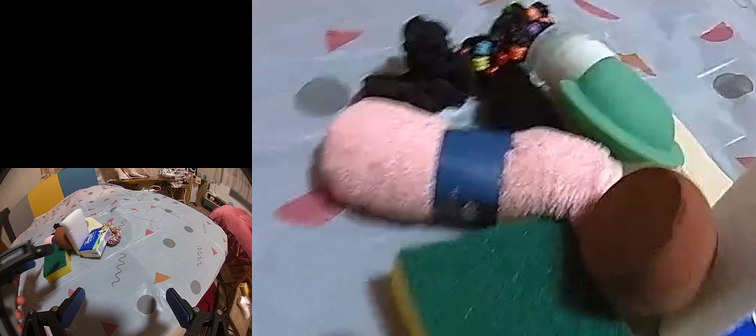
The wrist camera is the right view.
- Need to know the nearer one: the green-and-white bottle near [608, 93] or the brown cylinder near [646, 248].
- The brown cylinder
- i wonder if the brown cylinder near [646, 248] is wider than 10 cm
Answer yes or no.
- No
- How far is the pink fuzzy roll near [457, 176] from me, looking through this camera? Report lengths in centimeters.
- 17.4 cm
